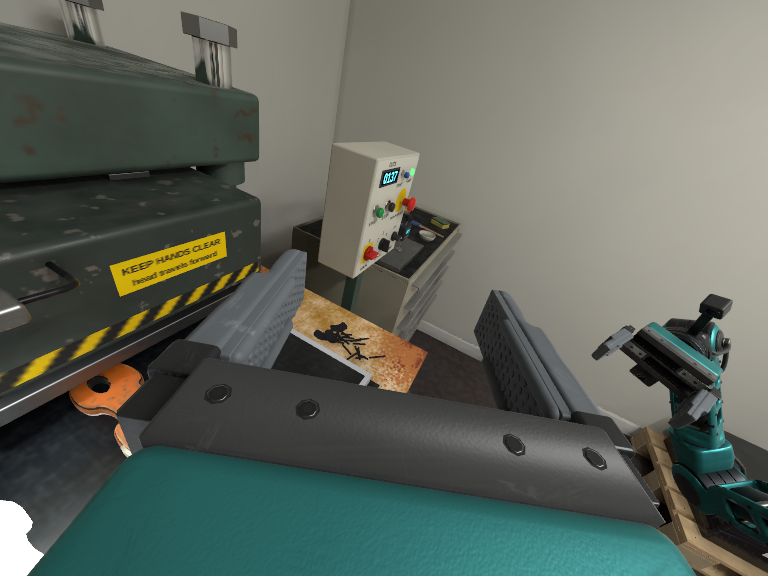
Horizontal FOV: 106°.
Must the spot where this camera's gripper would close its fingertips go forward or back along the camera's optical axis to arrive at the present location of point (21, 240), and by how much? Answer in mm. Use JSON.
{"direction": "forward", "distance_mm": 155}

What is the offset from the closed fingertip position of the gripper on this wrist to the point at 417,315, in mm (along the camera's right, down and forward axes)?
(175, 145, 1409)

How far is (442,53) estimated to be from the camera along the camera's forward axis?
1480 millimetres

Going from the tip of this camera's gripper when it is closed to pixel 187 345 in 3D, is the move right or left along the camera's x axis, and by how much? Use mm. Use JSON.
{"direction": "left", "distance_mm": 58}

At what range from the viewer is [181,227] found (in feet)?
1.430

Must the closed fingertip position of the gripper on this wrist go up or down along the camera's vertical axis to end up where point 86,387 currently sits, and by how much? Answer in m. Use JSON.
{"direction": "down", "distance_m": 0.150}

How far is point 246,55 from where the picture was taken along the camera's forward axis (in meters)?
1.195

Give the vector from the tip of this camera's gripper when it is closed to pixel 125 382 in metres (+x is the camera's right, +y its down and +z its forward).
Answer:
(-0.420, 0.148, 0.311)

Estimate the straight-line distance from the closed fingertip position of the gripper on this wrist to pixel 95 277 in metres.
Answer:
0.425

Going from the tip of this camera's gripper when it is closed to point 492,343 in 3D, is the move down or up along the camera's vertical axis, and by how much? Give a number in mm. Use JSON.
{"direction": "down", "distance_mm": 23}

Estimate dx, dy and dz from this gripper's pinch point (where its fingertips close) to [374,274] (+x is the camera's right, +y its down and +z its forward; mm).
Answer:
(-43, -56, 980)

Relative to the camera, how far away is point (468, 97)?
4.955 ft

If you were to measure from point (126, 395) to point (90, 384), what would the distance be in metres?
0.069

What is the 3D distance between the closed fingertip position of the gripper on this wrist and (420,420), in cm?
9.6

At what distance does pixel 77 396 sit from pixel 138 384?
2.78 inches

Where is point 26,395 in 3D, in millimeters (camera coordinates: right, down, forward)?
(-428, 129, 347)

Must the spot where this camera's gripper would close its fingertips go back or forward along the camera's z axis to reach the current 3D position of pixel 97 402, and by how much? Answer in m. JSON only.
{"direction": "forward", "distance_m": 0.278}

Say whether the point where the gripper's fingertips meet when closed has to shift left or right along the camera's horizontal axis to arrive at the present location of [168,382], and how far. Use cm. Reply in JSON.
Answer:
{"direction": "left", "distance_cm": 5.7}

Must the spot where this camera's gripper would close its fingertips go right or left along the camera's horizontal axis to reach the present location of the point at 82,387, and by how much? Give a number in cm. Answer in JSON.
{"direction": "left", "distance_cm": 46.7}

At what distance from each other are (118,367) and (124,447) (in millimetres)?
151
